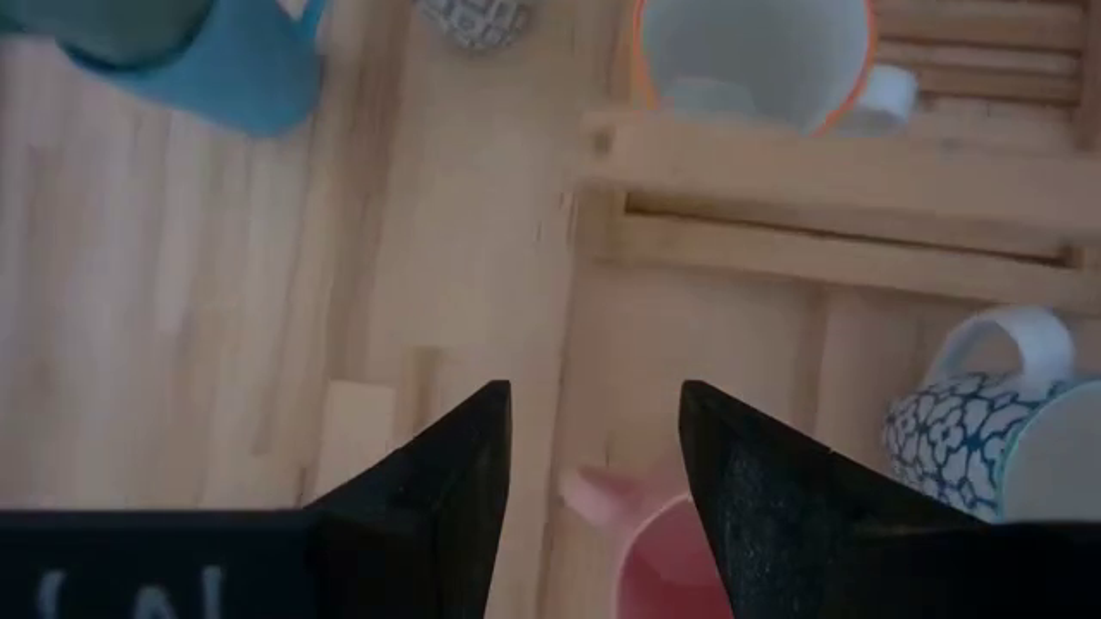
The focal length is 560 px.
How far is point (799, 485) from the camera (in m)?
0.066
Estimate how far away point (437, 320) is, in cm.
31.9
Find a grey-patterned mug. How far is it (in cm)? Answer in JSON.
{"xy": [984, 453], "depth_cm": 19.9}
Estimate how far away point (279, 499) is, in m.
0.324
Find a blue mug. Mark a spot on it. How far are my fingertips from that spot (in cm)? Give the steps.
Where the fingertips would meet: at (606, 412), depth ≈ 11.0 cm
Blue mug: at (238, 78), depth ≈ 26.1 cm
Forward = object depth - fingertip depth = 26.1 - 11.0 = 15.1 cm
Right of the fingertips ≈ -16.0 cm
Down from the fingertips ≈ -13.1 cm
Straight-line distance = √(forward² + right² + down²) = √(15.1² + (-16.0)² + (-13.1)²) = 25.6 cm
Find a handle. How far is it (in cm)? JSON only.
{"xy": [1038, 332], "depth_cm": 20.1}
